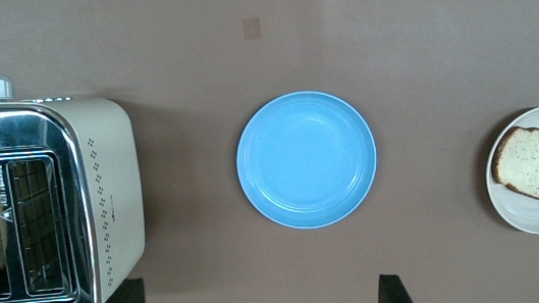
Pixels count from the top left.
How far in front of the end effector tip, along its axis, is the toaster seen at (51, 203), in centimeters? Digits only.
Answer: 22.9
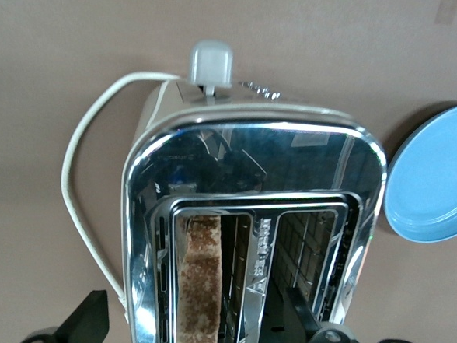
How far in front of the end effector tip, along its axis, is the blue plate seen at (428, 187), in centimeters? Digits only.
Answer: 25.0
